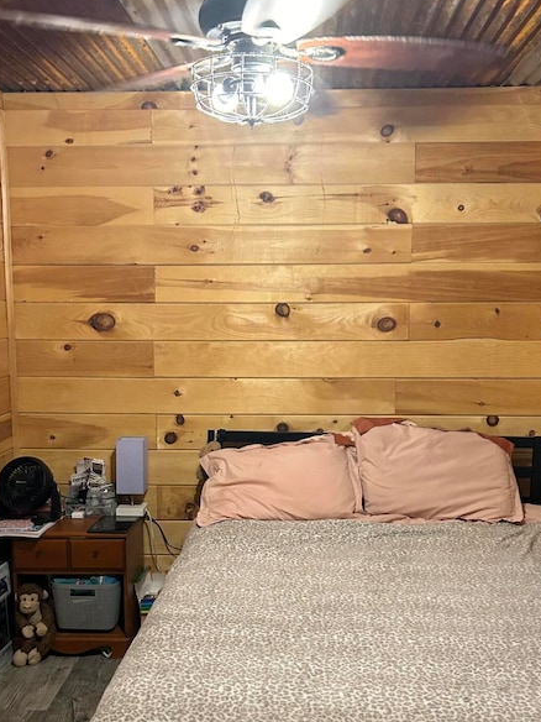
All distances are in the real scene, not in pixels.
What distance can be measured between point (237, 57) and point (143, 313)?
159 centimetres

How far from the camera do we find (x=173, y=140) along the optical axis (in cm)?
338

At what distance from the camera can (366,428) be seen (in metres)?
3.27

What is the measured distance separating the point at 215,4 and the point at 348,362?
1.74 meters

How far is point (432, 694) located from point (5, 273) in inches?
103

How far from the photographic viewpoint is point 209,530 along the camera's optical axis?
111 inches

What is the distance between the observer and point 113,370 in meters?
3.43

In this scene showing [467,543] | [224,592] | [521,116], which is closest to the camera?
[224,592]

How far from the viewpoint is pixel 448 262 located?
335 centimetres

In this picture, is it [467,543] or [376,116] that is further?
[376,116]

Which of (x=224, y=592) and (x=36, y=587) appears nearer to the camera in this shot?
(x=224, y=592)

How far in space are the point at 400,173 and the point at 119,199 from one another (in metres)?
1.25

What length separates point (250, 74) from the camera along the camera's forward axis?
207 centimetres

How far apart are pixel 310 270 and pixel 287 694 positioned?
209 centimetres

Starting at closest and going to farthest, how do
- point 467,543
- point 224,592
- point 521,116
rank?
1. point 224,592
2. point 467,543
3. point 521,116

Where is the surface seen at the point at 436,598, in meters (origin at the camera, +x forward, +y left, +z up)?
(2.20, -0.50, -0.72)

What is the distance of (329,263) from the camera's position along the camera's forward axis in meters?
3.37

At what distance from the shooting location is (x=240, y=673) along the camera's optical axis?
1729 mm

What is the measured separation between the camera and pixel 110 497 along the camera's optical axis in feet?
10.8

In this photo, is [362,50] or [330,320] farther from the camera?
[330,320]

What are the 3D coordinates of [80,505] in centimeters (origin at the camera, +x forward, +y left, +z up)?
(331, 85, -65)

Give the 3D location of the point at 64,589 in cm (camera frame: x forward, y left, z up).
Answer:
(305, 86, -95)

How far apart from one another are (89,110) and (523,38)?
181 centimetres
